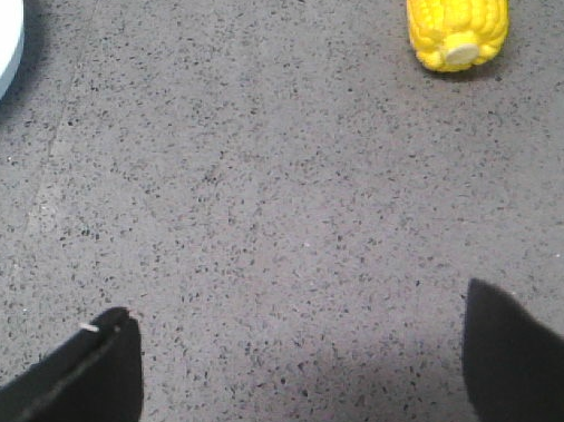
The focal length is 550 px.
How far are the pincers' tips from the corn at <458, 19>? 0.211 metres
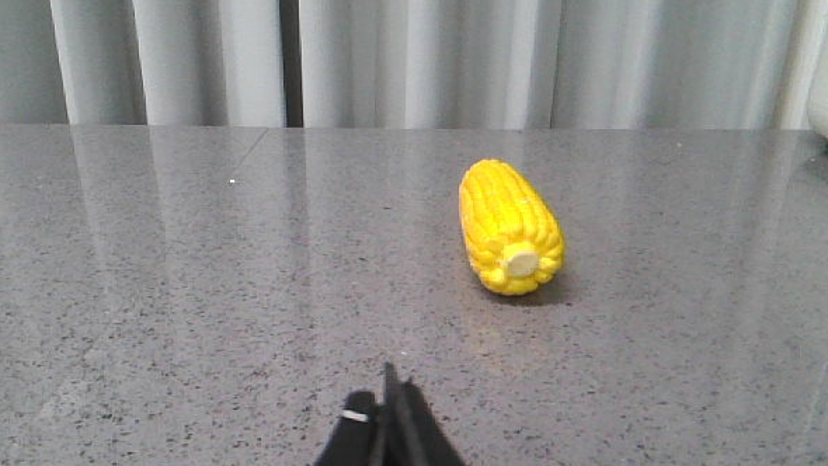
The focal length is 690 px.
How far are the pincers' tips from the corn at <511, 232>? 0.250 metres
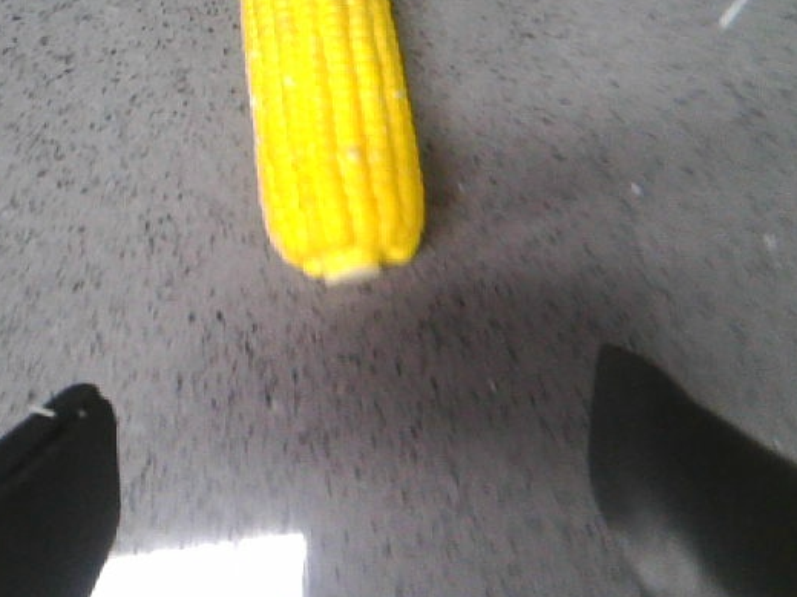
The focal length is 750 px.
How far are the pincers' tips from the corn at <330, 107>? 0.122 metres
